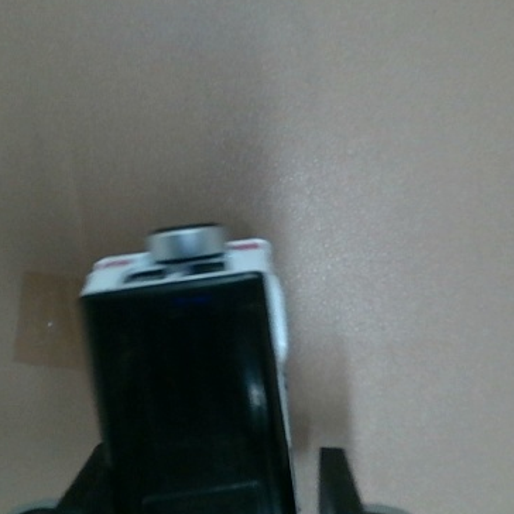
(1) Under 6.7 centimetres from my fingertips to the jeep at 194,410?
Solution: yes
